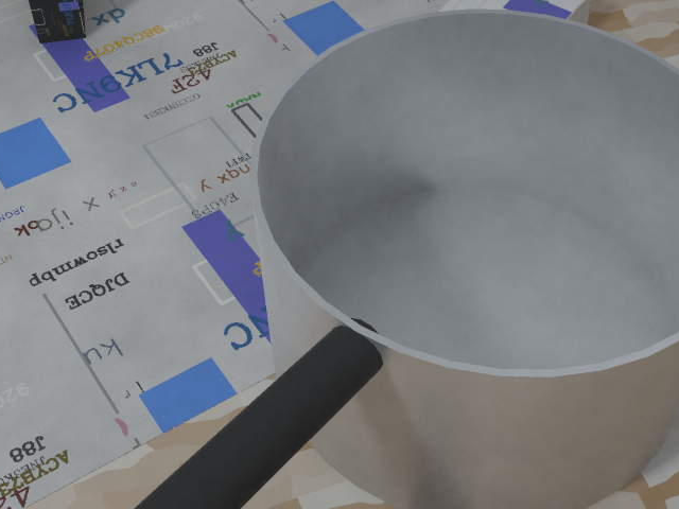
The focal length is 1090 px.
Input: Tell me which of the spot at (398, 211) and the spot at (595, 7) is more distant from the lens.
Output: spot at (595, 7)
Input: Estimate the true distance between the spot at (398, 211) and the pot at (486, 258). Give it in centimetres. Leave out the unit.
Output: 5.3
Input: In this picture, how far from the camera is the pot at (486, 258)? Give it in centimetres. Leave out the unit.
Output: 54.3
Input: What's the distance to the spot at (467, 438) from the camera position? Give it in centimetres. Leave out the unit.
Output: 40.0
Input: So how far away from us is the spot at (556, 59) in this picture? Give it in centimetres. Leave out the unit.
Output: 50.2
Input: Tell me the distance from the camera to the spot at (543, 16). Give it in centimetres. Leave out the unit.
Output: 49.0
